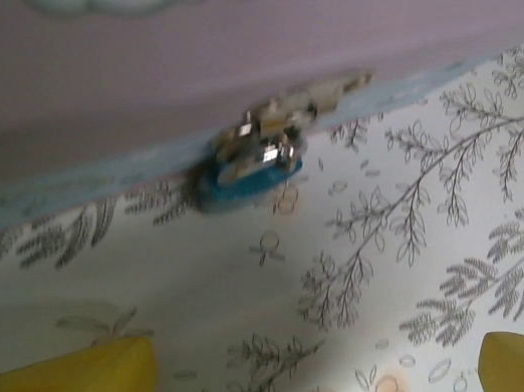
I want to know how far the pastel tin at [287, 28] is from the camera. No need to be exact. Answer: Around 5 centimeters.
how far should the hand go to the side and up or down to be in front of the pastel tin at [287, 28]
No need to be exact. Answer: I'd say 0 centimeters to the left and 7 centimeters up.
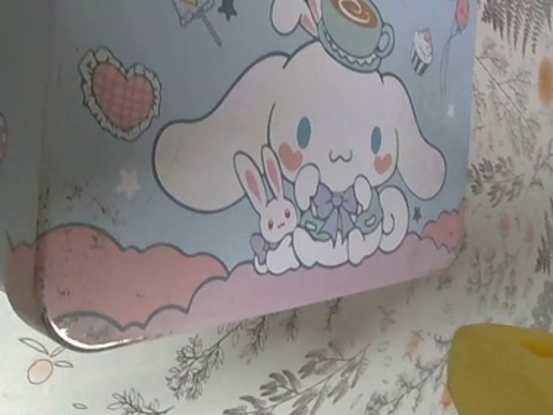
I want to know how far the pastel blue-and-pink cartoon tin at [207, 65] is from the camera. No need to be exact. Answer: Around 13 centimeters.
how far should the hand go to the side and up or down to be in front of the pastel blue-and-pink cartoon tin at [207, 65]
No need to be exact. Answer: I'd say 0 centimeters to the left and 3 centimeters up.
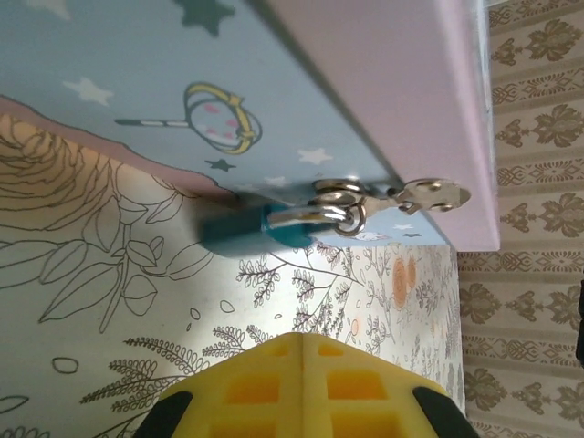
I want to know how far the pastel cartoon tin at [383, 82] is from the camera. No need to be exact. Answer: Around 5 centimeters.
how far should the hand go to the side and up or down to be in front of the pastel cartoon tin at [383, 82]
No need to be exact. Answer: I'd say 1 centimeter to the right and 7 centimeters up.
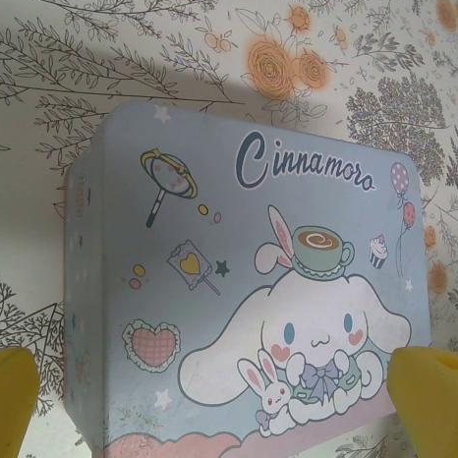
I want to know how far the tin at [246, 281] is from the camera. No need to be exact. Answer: Around 14 centimeters.
